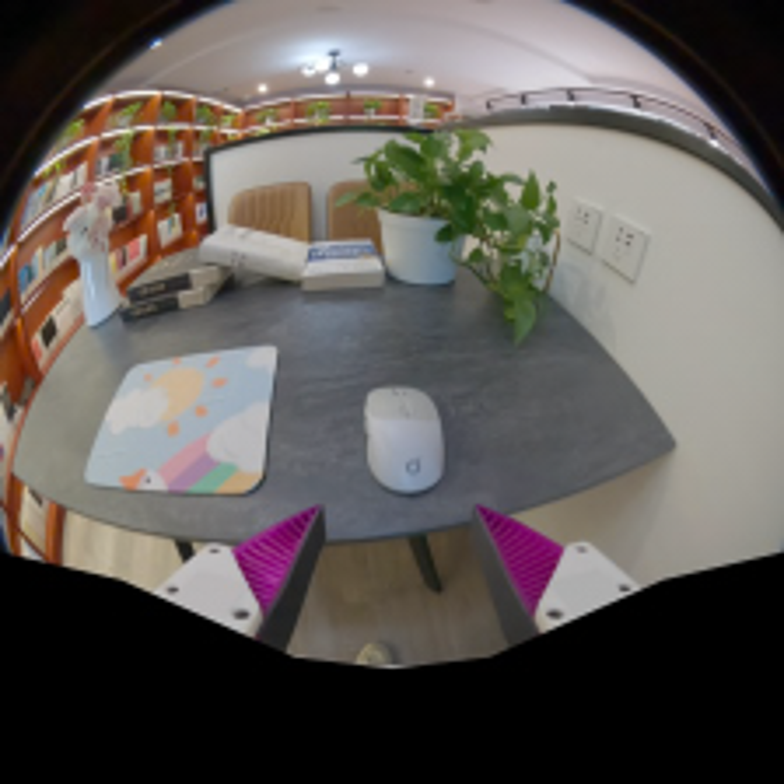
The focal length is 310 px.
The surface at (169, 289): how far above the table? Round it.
about 4 cm
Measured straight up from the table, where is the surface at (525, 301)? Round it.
about 6 cm
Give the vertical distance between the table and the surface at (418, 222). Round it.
about 12 cm
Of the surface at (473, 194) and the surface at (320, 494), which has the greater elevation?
the surface at (473, 194)
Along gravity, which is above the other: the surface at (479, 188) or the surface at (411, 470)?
the surface at (479, 188)
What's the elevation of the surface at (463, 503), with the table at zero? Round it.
about 0 cm
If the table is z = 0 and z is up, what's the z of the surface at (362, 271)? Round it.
about 3 cm
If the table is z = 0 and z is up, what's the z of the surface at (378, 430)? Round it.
about 3 cm
